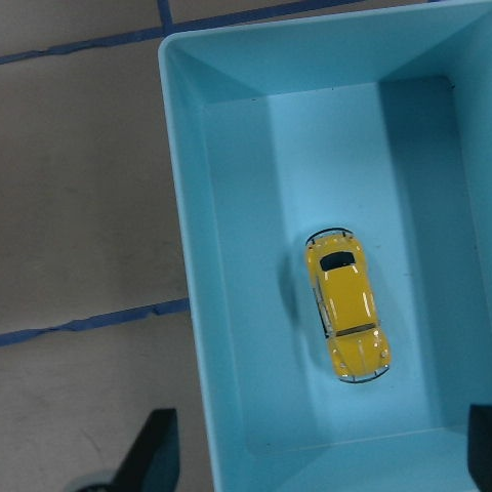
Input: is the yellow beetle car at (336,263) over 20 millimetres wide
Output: Yes
